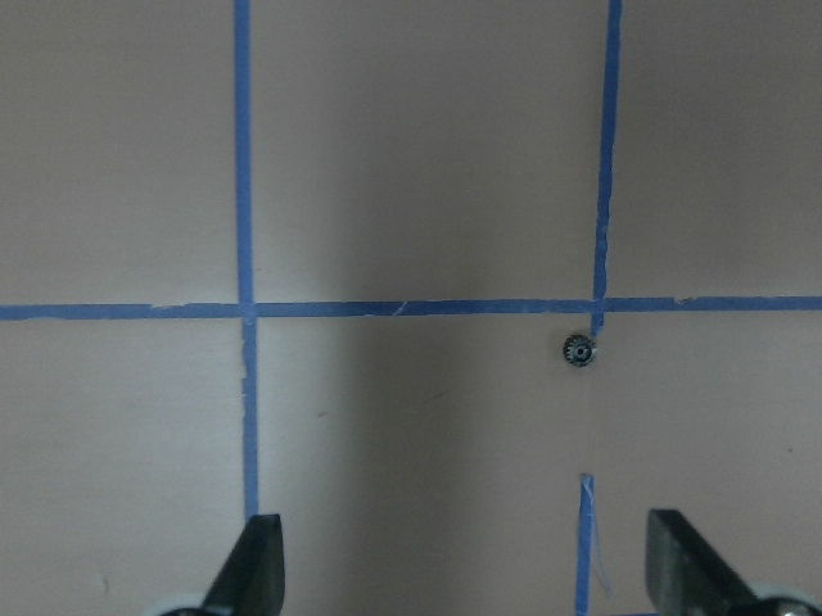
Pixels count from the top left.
To bring the tool in line with the small black toothed bearing gear, nudge it right.
Relative to where the jaws point in the wrist view, the small black toothed bearing gear is 2 mm up.
Moving straight along its axis, the tool tip reaches the level of the small black toothed bearing gear after 261 mm.
